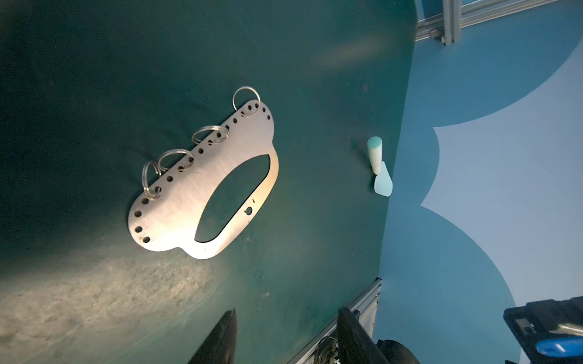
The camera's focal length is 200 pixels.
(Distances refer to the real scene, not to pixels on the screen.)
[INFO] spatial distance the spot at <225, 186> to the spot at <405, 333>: 0.735 metres
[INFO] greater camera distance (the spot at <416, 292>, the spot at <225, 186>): The spot at <416, 292>
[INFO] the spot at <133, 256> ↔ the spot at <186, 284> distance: 0.046 metres
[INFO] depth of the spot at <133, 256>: 0.132 metres
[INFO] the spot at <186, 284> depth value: 0.163 metres
